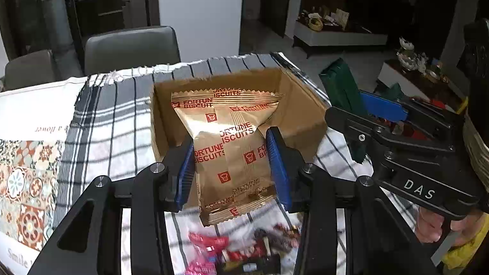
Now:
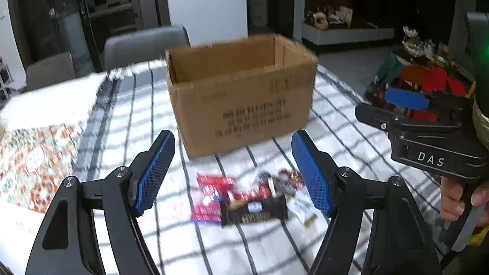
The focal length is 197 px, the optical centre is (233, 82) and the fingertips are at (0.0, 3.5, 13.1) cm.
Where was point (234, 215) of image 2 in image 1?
out of view
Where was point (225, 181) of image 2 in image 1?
[219, 241]
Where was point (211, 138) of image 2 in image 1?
[203, 189]
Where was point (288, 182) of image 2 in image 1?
[284, 241]
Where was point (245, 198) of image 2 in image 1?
[240, 258]
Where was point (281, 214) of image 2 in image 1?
[274, 270]
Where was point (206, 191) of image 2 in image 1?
[199, 251]
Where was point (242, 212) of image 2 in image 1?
[237, 272]
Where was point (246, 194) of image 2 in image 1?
[241, 254]
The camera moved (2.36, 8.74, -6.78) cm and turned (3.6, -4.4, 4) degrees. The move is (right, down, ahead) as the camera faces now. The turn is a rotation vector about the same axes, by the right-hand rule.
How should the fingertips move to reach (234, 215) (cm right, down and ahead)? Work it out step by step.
Match in image 1: out of view, so can't triangulate
Depth ≈ 21.4 cm
Right of the camera ≈ 0.2 cm
Down from the camera ≈ 17.4 cm
From the fingertips = (right, down, depth) - fingertips = (0.2, 17.4, 21.4) - (0.0, 3.5, 13.1) = (0.2, 13.9, 8.3) cm
Between the fingers? no
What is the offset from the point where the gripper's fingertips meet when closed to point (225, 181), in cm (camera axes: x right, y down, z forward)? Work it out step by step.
Match in image 1: (219, 241)
Lens distortion: too large to triangulate
Depth ≈ 25.4 cm
Right of the camera ≈ -1.1 cm
Down from the camera ≈ 14.1 cm
From the fingertips = (right, down, depth) - fingertips = (-1.1, 14.1, 25.4) - (0.0, 3.5, 13.1) = (-1.1, 10.6, 12.3) cm
Between the fingers? no
